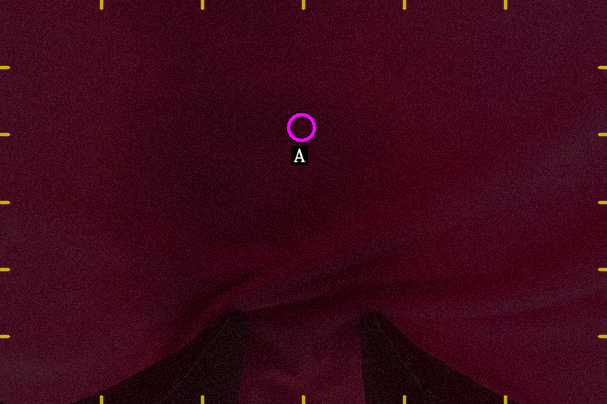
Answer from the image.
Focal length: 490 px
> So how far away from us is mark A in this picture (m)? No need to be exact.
0.13 m
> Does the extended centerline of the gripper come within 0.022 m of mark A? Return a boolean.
false
